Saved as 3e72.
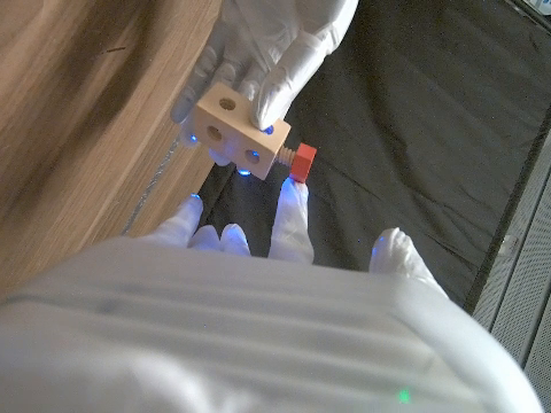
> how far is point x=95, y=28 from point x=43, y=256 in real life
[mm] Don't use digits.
two hundred thirteen millimetres
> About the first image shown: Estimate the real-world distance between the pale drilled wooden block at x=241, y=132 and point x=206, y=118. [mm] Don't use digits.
twenty-six millimetres
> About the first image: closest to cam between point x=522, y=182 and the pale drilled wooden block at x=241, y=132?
the pale drilled wooden block at x=241, y=132
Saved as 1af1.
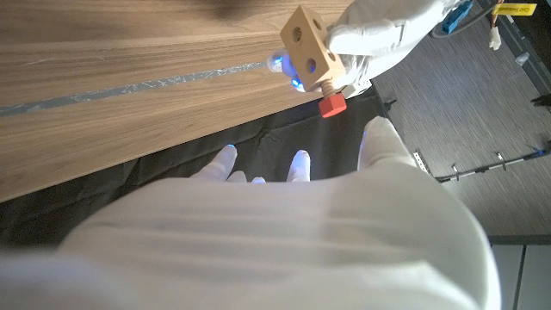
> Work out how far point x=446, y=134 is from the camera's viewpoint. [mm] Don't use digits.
one thousand seven hundred eighty-two millimetres
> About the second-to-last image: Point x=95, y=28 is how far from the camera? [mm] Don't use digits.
two hundred two millimetres
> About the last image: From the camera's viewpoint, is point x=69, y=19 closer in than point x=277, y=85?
yes
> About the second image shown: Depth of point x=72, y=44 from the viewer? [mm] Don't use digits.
one hundred ninety-one millimetres
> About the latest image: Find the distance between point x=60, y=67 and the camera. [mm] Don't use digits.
two hundred one millimetres
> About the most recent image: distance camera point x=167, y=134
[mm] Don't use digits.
four hundred eight millimetres
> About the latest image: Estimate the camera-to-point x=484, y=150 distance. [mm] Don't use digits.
one thousand six hundred nineteen millimetres
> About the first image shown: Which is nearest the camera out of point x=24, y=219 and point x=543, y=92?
point x=24, y=219
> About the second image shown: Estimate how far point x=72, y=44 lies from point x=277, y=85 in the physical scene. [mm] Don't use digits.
three hundred seventy-five millimetres
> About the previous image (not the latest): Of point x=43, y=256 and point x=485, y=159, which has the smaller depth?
point x=43, y=256
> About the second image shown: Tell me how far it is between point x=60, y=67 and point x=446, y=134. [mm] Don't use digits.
two thousand three hundred eighty-eight millimetres
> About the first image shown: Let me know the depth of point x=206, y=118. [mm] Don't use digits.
one hundred seventy-six millimetres
